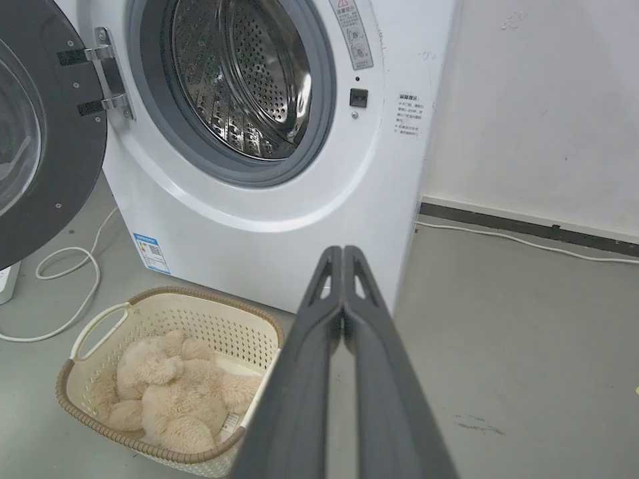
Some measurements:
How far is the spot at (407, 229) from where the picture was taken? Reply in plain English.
47.6 cm.

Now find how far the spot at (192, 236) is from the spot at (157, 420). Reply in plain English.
Best guess: 33.4 cm.

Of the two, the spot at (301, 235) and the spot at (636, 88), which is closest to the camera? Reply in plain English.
The spot at (301, 235), by the look of it.

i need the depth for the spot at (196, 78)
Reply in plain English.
Close to 58.0 cm.

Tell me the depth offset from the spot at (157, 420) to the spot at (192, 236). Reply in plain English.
19.9 cm farther.

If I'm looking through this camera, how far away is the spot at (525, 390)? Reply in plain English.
Its depth is about 59.7 cm.

